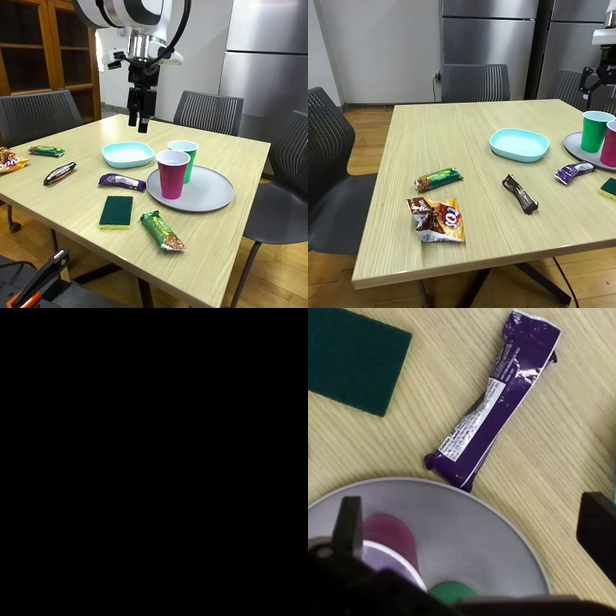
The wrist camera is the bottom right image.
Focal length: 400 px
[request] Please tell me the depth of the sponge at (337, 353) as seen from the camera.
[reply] About 30.9 cm from the camera.
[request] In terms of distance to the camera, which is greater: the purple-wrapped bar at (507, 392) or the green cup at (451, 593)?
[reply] The green cup is deeper.
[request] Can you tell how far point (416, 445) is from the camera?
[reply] Close to 34.4 cm.
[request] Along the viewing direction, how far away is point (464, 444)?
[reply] Approximately 32.1 cm.
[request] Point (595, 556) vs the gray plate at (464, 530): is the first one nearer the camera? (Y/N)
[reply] Y.
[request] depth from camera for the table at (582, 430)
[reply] Roughly 35.1 cm from the viewpoint.
